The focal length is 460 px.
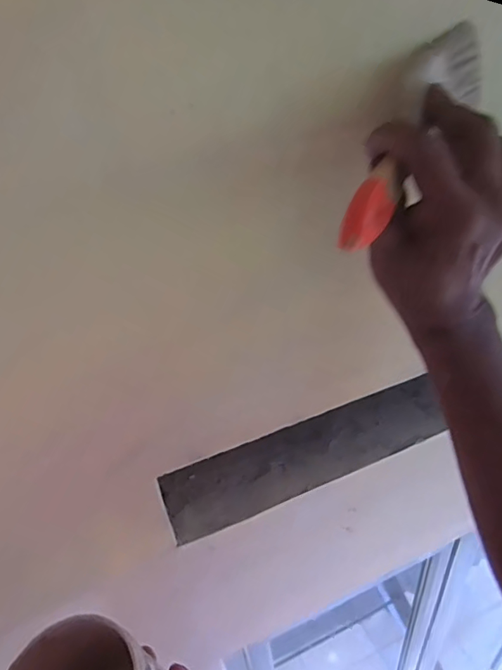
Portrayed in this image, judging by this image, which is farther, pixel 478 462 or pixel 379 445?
pixel 379 445

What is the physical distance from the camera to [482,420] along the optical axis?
11.73 inches

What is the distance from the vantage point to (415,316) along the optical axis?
0.999 ft

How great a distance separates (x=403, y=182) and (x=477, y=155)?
42 millimetres

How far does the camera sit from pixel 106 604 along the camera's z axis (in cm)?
49.3

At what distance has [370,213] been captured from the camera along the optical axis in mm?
243

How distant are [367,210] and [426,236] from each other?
4.4cm

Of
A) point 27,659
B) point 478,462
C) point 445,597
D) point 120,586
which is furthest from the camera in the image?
point 445,597

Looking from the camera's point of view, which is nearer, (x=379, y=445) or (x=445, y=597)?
(x=379, y=445)

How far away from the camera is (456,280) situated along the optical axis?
0.271 m

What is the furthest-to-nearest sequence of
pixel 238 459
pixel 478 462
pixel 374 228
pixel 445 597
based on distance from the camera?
pixel 445 597 > pixel 238 459 > pixel 478 462 > pixel 374 228

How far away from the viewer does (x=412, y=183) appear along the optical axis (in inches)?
10.19

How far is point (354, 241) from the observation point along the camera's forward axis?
0.237 meters

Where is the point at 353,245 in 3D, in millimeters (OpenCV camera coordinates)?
(53, -46, 237)

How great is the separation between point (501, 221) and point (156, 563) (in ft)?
1.515

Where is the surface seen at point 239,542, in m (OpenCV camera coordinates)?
(-0.014, 0.247, 0.550)

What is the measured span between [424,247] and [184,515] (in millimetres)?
412

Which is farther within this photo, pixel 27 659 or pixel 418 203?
pixel 27 659

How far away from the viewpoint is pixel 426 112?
0.929 ft

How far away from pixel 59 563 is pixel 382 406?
1.420 feet

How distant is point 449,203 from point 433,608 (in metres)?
1.077

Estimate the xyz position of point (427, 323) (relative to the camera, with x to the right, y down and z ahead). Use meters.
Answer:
(0.115, -0.008, 0.301)

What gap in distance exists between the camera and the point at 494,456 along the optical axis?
0.301m
